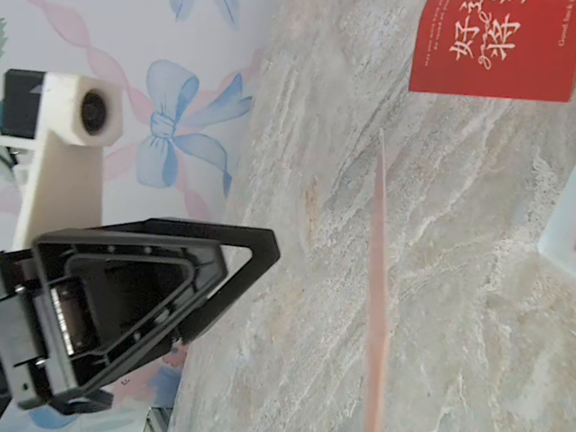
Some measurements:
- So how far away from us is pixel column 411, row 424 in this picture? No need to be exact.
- The camera is 0.34 m from pixel column 411, row 424.
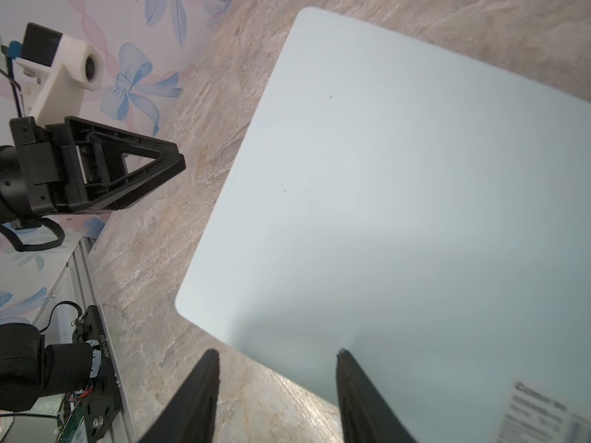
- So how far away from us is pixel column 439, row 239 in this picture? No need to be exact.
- The camera is 0.10 m from pixel column 439, row 239.
